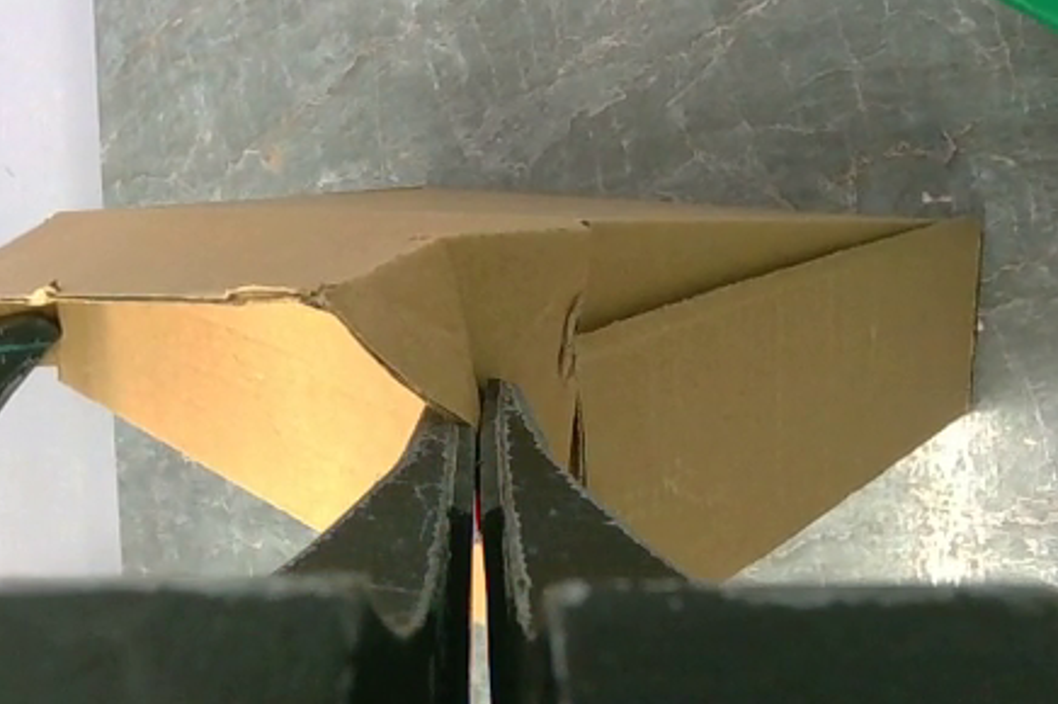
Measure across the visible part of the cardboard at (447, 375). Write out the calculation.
Actual span ≈ 30.8 cm
Endpoints: (56, 351), (965, 408)
Span in the image = √((965 - 56)² + (408 - 351)²) = 911 px
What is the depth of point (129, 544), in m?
0.771
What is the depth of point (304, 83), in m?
0.539
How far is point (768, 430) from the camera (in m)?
0.207
